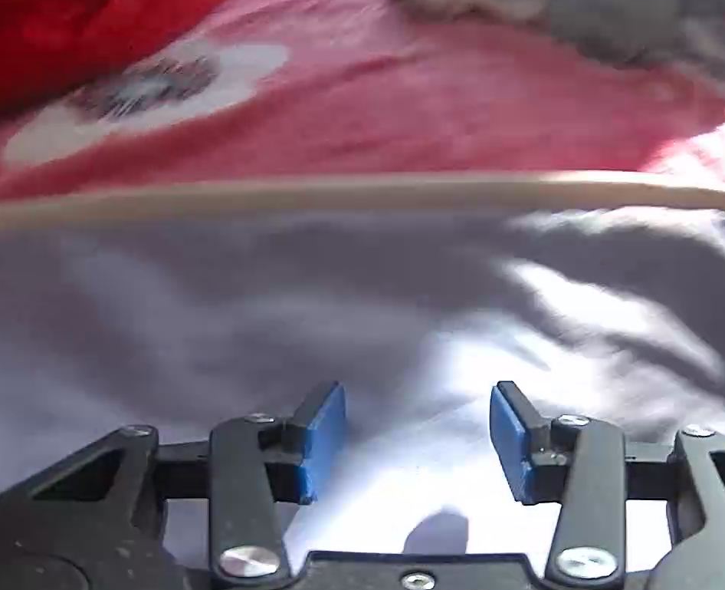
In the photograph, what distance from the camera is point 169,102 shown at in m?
0.36

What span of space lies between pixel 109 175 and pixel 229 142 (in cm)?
7.0

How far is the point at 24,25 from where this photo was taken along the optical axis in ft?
1.10

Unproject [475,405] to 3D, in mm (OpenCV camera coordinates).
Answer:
(36, 36, 181)

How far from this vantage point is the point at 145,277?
20.9 centimetres

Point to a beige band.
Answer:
(340, 197)

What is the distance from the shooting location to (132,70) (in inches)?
16.39

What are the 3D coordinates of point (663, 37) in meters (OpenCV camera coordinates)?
(0.302, -0.261, 0.480)

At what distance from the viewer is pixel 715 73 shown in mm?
484

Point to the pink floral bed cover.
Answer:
(417, 113)

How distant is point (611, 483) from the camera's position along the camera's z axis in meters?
0.08

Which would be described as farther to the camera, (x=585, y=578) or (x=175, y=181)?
(x=175, y=181)

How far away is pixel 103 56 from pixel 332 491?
387 millimetres

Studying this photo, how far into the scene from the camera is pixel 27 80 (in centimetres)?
34.6

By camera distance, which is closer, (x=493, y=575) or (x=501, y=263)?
(x=493, y=575)

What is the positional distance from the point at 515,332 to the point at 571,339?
0.02 metres

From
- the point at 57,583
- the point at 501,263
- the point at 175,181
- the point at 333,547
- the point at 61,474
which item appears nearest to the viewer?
the point at 57,583

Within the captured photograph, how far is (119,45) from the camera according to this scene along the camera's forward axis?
15.83 inches

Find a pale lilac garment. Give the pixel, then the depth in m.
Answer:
(264,320), 0.199 m

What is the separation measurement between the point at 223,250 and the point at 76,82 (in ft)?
0.91
